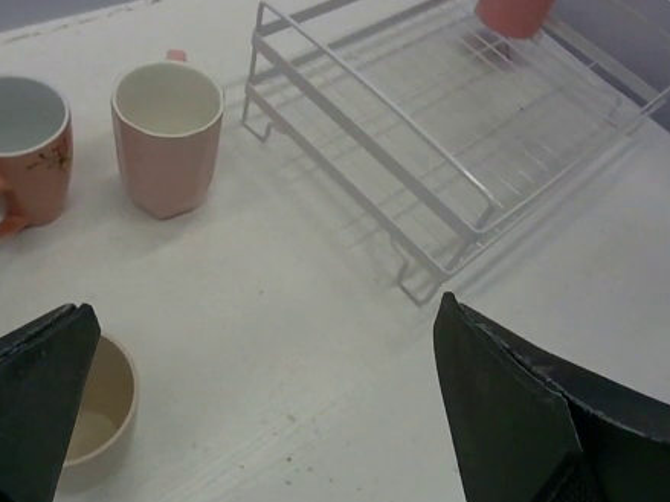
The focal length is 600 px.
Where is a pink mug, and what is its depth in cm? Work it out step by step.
Pixel: (167, 106)
Edge pixels: (115, 135), (219, 135)
Span in the image = 219 - 115 = 104 px
Real span: about 7.5 cm
Distance = focal length * real span / span in the image = 600 * 7.5 / 104 = 43.3 cm
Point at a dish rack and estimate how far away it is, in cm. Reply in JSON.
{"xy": [444, 122], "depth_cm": 64.6}
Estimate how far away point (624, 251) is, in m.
0.587
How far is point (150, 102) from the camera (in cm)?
46.7
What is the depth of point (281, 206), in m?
0.540
